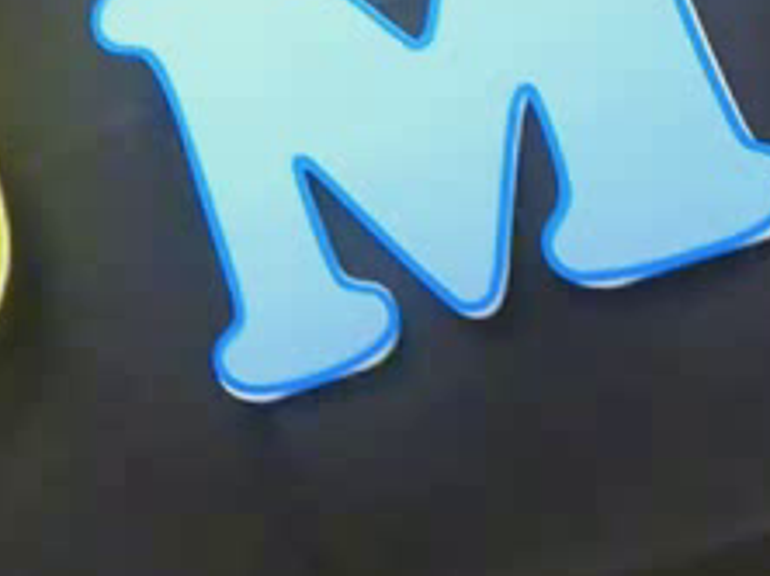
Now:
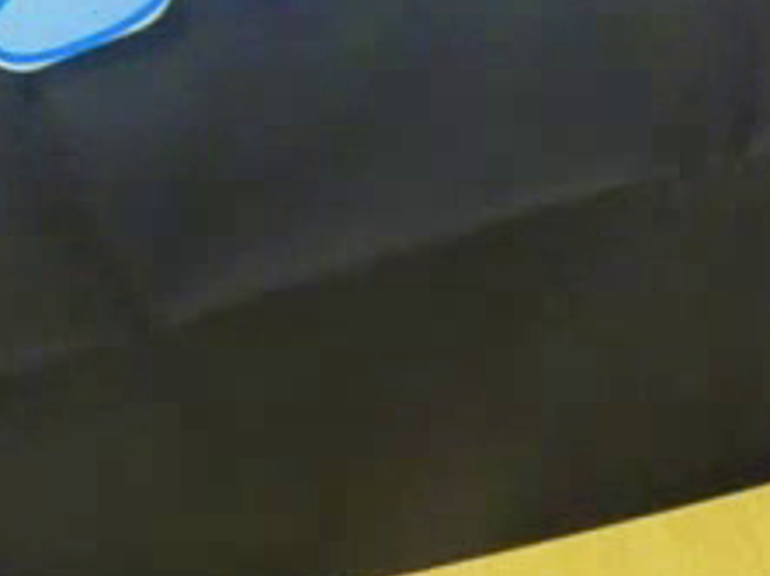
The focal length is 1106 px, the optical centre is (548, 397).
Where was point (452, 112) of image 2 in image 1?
[665, 437]
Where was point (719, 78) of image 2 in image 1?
out of view
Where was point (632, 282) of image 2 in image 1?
out of view
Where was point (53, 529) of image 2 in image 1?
out of view
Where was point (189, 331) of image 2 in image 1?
out of view
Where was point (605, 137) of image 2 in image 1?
out of view
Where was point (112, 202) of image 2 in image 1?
[350, 512]
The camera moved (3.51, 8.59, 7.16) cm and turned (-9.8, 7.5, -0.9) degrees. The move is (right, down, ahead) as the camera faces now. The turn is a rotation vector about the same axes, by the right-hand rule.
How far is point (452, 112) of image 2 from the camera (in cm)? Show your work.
Match in image 1: (665, 437)
Lens distortion: too large to triangulate
Depth ≈ 55.7 cm
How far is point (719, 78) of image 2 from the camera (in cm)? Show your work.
Match in image 1: out of view, so can't triangulate
Depth ≈ 55.1 cm
